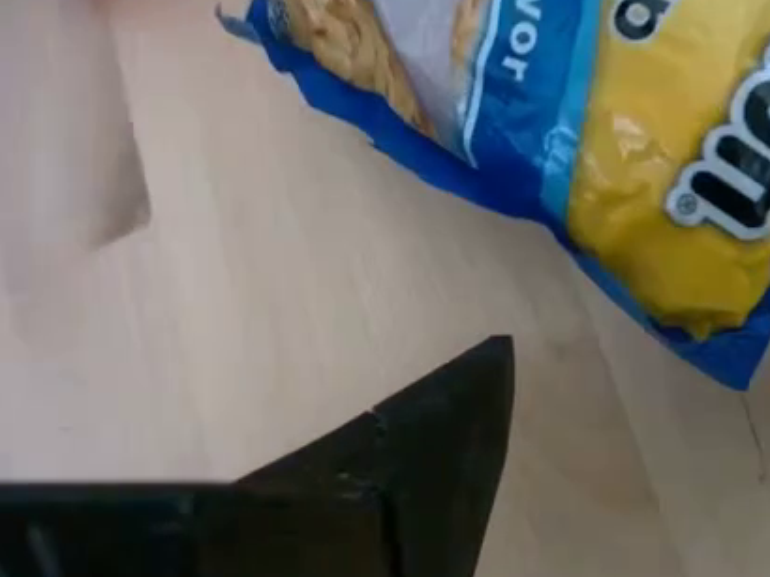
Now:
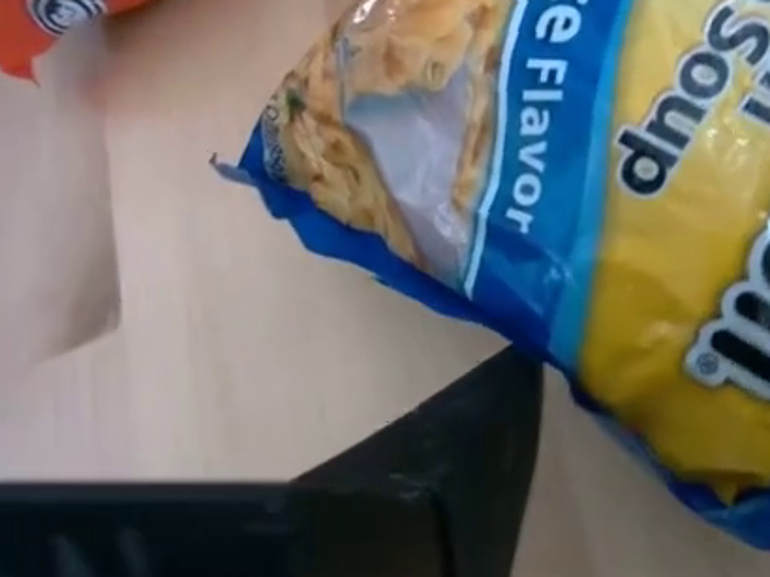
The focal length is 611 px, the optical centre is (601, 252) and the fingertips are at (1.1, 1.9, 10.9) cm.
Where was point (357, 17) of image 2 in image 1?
out of view
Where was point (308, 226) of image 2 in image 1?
[311, 81]
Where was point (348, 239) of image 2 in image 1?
[349, 98]
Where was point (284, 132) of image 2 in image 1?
out of view
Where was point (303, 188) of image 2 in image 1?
[306, 47]
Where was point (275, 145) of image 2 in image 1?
[278, 1]
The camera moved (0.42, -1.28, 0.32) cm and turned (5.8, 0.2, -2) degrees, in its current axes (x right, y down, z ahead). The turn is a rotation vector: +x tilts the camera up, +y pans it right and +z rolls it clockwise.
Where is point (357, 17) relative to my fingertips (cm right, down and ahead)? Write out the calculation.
In image 1: out of view, so can't triangulate
Estimated depth ~ 9.0 cm
Right of the camera = (x - centre x) * depth / focal length = (357 - 601) * 9.0 / 611 = -3.6 cm
Down from the camera = (y - centre y) * depth / focal length = (17 - 252) * 9.0 / 611 = -3.5 cm
Offset = (right, down, depth) - fingertips = (-3.6, -3.5, 9.0) - (1.1, 1.9, 10.9) = (-4.7, -5.4, -1.9) cm
Is that point where the fingertips would close? no
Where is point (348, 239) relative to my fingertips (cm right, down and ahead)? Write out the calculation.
In image 1: (349, 98)
Lens distortion: small
Corrected for the turn = (349, 98) rotated by (-5.8, -0.2, 2) degrees = (356, 154)
Disparity in y = 154 - 239 = -85 px
Pixels from centre = 154 - 252 = -98 px
Depth = (focal length * move down - pixels from centre * move ahead) / disparity = (611 * (-1.28) - (-98) * 0.32) / (-85) = (-782.08 - (-31.36)) / (-85) = -750.72 / (-85) = 8.8 cm
Right of the camera = (x - centre x) * depth / focal length = (348 - 601) * 8.8 / 611 = -3.6 cm
Down from the camera = (y - centre y) * depth / focal length = (239 - 252) * 8.8 / 611 = -0.2 cm
Offset = (right, down, depth) - fingertips = (-3.6, -0.2, 8.8) - (1.1, 1.9, 10.9) = (-4.7, -2.1, -2.1) cm
Is that point where the fingertips would close? no
